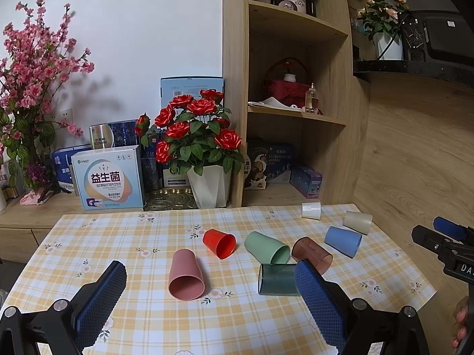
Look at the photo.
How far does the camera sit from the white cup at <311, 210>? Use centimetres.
about 66.9 cm

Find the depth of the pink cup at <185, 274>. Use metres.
about 0.377 m

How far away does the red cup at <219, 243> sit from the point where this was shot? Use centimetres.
about 53.9 cm

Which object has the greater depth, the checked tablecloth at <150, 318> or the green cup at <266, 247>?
the green cup

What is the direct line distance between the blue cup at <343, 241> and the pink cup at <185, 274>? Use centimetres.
about 44.1 cm

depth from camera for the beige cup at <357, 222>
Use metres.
about 0.592 m

